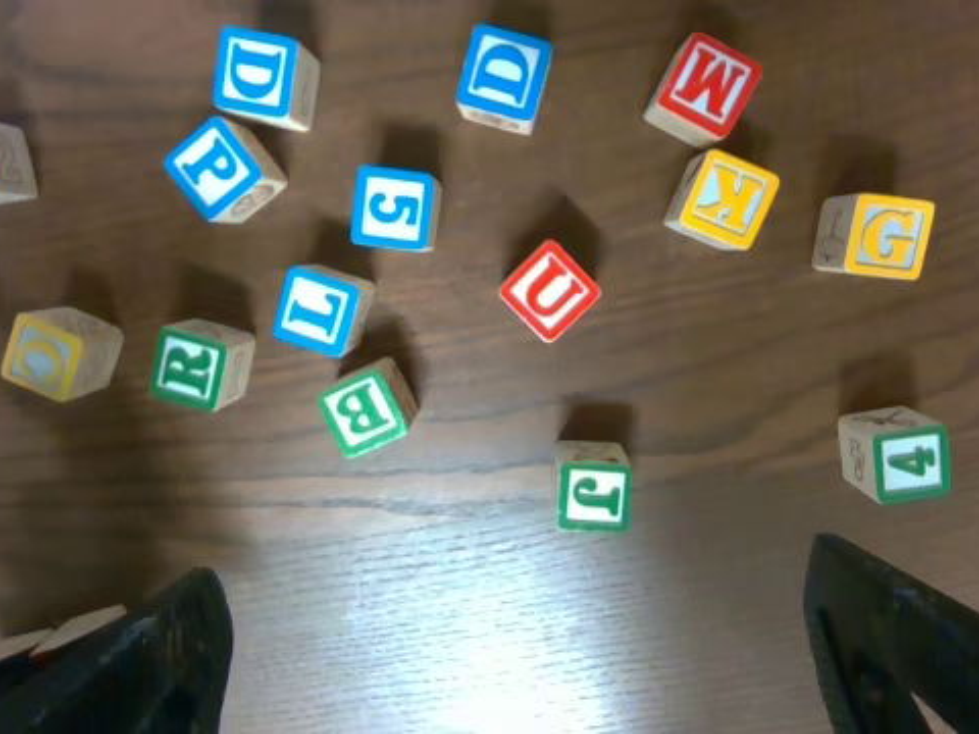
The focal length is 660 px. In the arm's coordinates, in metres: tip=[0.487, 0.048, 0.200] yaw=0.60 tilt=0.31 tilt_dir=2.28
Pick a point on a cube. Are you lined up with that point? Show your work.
Cube: at (894, 441)
Where the gripper would land: (512, 384)
Offset right in the image: about 0.156 m
Offset up in the image: about -0.017 m
Image right, in the arm's axes = (cos(yaw), sin(yaw)) = (cos(0.60), sin(0.60)) = (0.825, 0.565)
Image up, in the arm's axes = (-sin(yaw), cos(yaw)) = (-0.565, 0.825)
Move = offset right * image right + offset up * image up = 0.156 * (0.825, 0.565) + (-0.017) * (-0.565, 0.825) = (0.138, 0.074) m
Goal = tip + move = (0.487, 0.048) + (0.138, 0.074) = (0.625, 0.122) m
Distance to move = sqrt(0.138^2 + 0.074^2) = 0.157 m
Lined up (within 0.02 m)? 0.157 >= 0.02, so no
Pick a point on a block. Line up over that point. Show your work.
Block: at (64, 345)
Where the gripper would land: (512, 384)
Offset right in the image: about -0.185 m
Offset up in the image: about 0.020 m
Image right, in the arm's axes = (cos(yaw), sin(yaw)) = (cos(0.60), sin(0.60)) = (0.825, 0.565)
Image up, in the arm's axes = (-sin(yaw), cos(yaw)) = (-0.565, 0.825)
Move = offset right * image right + offset up * image up = -0.185 * (0.825, 0.565) + 0.020 * (-0.565, 0.825) = (-0.164, -0.088) m
Goal = tip + move = (0.487, 0.048) + (-0.164, -0.088) = (0.323, -0.040) m
Distance to move = sqrt((-0.164)^2 + (-0.088)^2) = 0.186 m
Lined up before moving (within 0.02 m)? 0.186 >= 0.02, so no
